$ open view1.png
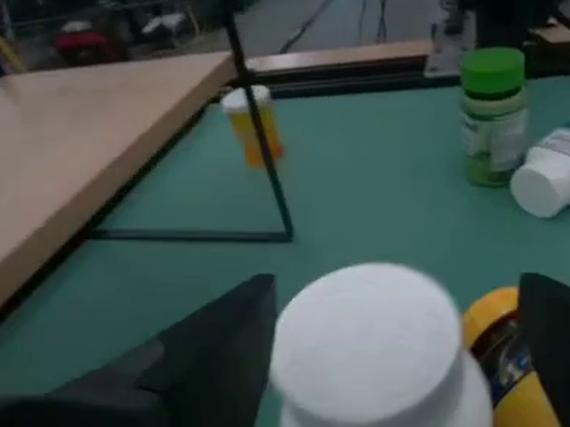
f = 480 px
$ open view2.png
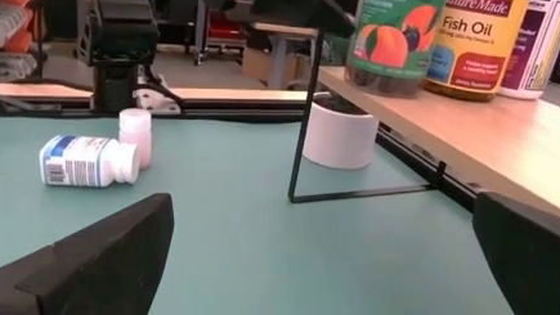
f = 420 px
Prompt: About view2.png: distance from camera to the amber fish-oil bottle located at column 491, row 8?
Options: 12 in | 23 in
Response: 12 in

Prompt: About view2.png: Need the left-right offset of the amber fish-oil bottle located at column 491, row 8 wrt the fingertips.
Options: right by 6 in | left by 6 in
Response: right by 6 in

